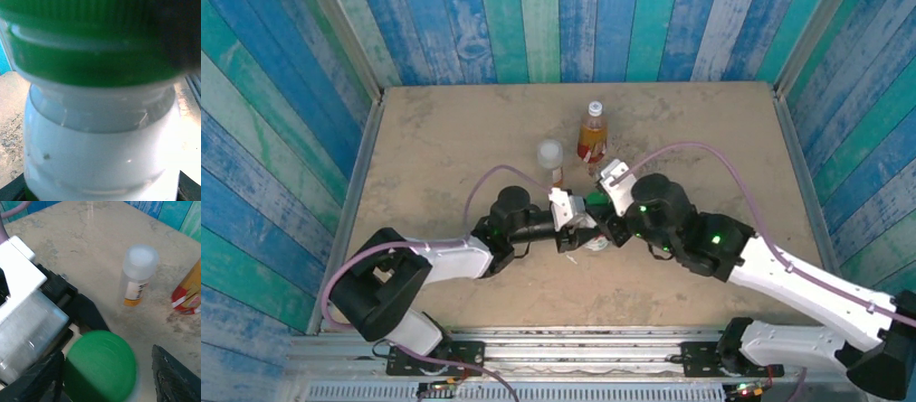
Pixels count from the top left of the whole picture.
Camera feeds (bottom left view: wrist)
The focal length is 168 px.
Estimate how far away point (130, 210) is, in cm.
63.7
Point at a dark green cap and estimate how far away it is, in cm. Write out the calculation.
Location: (101, 368)
Edges: (64, 365), (137, 365)
Size in the image = 137 - 64 = 73 px
Actual size: about 3.8 cm
Distance from the camera = focal length * actual size / size in the image = 168 * 3.8 / 73 = 8.7 cm
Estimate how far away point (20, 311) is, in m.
0.079
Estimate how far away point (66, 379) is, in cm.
8.2
